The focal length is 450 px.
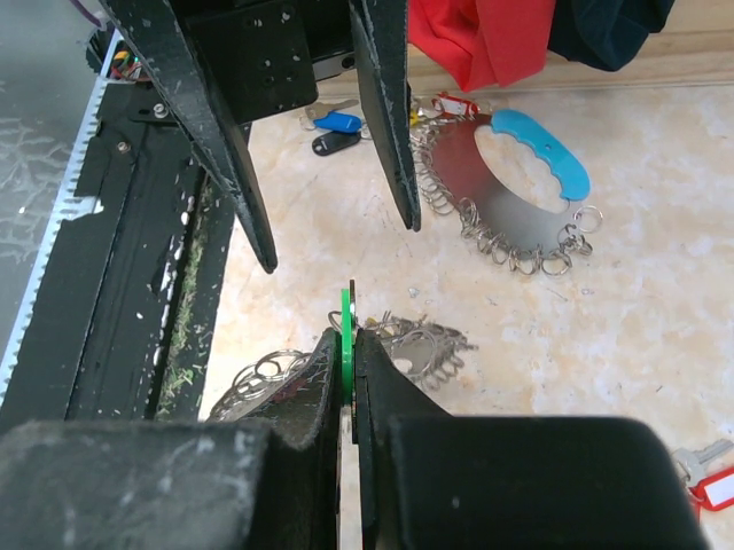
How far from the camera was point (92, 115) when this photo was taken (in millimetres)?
444

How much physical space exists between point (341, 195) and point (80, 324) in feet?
0.812

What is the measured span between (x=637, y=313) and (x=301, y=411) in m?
0.370

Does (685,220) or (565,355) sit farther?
(685,220)

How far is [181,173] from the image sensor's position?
42.3 cm

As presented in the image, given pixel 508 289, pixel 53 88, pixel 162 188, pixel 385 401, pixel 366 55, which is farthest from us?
pixel 53 88

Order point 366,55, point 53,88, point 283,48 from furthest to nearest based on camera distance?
1. point 53,88
2. point 283,48
3. point 366,55

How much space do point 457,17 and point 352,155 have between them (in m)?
0.154

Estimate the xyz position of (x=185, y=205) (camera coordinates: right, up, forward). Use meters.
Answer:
(-0.167, 0.067, 0.412)

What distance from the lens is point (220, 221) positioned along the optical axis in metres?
0.425

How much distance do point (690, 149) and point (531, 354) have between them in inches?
10.18

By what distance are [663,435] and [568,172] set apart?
9.17 inches

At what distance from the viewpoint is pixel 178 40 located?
13.5 cm

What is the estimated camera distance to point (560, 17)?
32.8cm

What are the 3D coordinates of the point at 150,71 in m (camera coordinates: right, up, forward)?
(-0.067, 0.064, 0.137)

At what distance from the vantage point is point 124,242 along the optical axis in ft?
1.306

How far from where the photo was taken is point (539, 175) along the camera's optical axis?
0.413 metres

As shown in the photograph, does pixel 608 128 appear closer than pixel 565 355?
No

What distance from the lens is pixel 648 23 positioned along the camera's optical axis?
1.177ft

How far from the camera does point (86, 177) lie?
0.418m

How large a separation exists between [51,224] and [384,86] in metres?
0.388

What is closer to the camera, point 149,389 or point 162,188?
point 149,389

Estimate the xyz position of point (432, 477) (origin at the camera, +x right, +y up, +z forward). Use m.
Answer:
(0.005, -0.016, 0.037)
